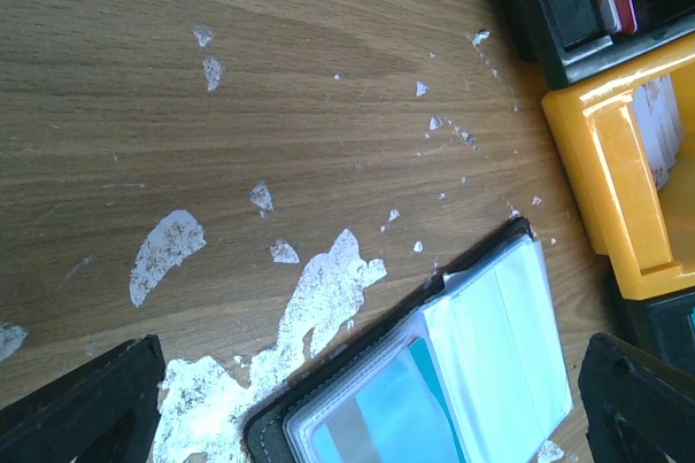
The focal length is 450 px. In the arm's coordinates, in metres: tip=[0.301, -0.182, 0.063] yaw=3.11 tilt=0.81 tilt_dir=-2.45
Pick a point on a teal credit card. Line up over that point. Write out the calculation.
Teal credit card: at (394, 429)
Spot straight below the gripper: (259, 324)
Gap right in the image ≈ 0.044 m
Gap up in the image ≈ -0.041 m
Image right, in the arm's axes = (cos(yaw), sin(yaw)) = (cos(3.11), sin(3.11)) = (-1.000, 0.032)
Image up, in the arm's axes = (-sin(yaw), cos(yaw)) = (-0.032, -1.000)
Move = gap right × image right + gap up × image up = 0.044 × (-1.000, 0.032) + (-0.041) × (-0.032, -1.000) = (-0.043, 0.042) m
Goal = tip + move = (0.301, -0.182) + (-0.043, 0.042) = (0.258, -0.140) m
Distance to move = √((-0.043)² + 0.042²) = 0.060 m
Lined up already (within 0.02 m)? 0.060 ≥ 0.02, so no
